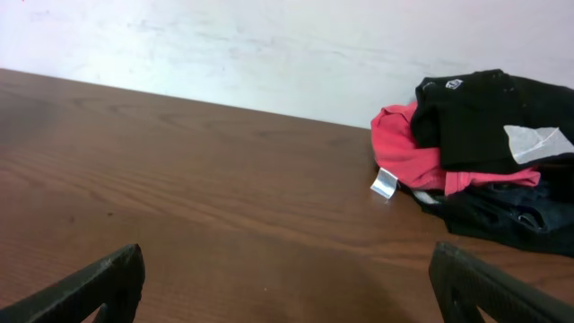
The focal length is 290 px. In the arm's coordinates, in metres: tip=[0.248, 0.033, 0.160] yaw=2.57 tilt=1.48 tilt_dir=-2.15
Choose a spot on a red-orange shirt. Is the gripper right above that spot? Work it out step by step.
Red-orange shirt: at (408, 148)
Spot straight below the gripper: below the image
Offset right in the image ≈ 0.181 m
Offset up in the image ≈ 0.301 m
Image right, in the arm's axes = (cos(yaw), sin(yaw)) = (cos(2.57), sin(2.57)) = (-0.841, 0.541)
Image up, in the arm's axes = (-sin(yaw), cos(yaw)) = (-0.541, -0.841)
Move = offset right × image right + offset up × image up = 0.181 × (-0.841, 0.541) + 0.301 × (-0.541, -0.841) = (-0.315, -0.155) m
Goal = tip + move = (0.248, 0.033) + (-0.315, -0.155) = (-0.067, -0.122) m
Length of the move = √((-0.315)² + (-0.155)²) = 0.351 m
Lined up (within 0.02 m)? 0.351 ≥ 0.02, so no
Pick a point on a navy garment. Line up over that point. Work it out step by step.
Navy garment: at (502, 211)
Spot straight below the gripper: below the image
Offset right in the image ≈ 0.265 m
Offset up in the image ≈ 0.201 m
Image right, in the arm's axes = (cos(yaw), sin(yaw)) = (cos(2.57), sin(2.57)) = (-0.841, 0.541)
Image up, in the arm's axes = (-sin(yaw), cos(yaw)) = (-0.541, -0.841)
Move = offset right × image right + offset up × image up = 0.265 × (-0.841, 0.541) + 0.201 × (-0.541, -0.841) = (-0.332, -0.026) m
Goal = tip + move = (0.248, 0.033) + (-0.332, -0.026) = (-0.084, 0.007) m
Length of the move = √((-0.332)² + (-0.026)²) = 0.333 m
Already lined up (within 0.02 m)? 0.333 ≥ 0.02, so no
